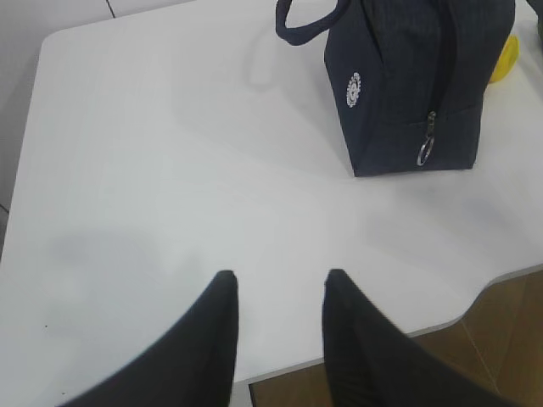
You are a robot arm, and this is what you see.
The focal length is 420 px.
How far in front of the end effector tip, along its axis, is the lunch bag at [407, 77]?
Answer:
27 centimetres
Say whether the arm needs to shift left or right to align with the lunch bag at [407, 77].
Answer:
Right
